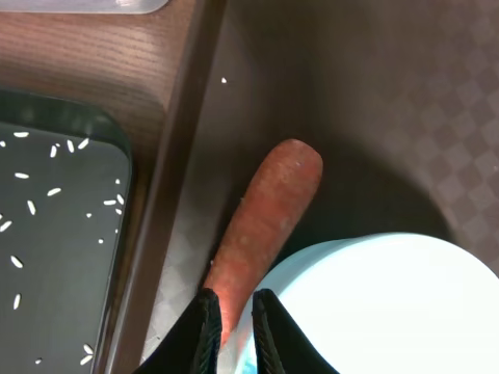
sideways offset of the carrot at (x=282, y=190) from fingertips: right by 22 mm
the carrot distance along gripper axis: 57 mm
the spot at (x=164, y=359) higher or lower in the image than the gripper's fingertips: lower
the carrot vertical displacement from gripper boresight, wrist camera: up by 8 mm
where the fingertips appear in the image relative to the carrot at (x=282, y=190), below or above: below
